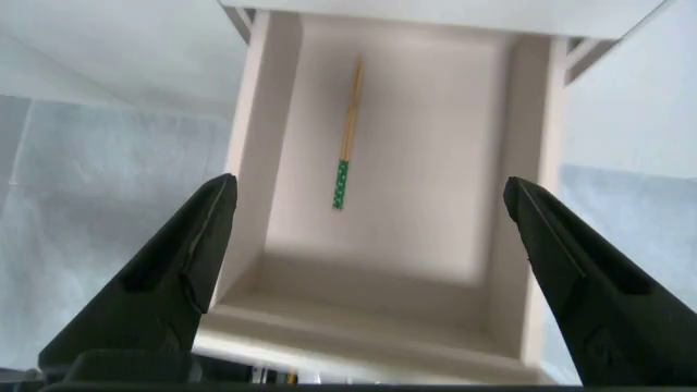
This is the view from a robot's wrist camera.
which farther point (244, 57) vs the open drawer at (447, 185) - The open drawer at (447, 185)
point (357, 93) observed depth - 54.4 cm
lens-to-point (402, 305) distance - 49.9 cm
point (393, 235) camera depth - 51.8 cm
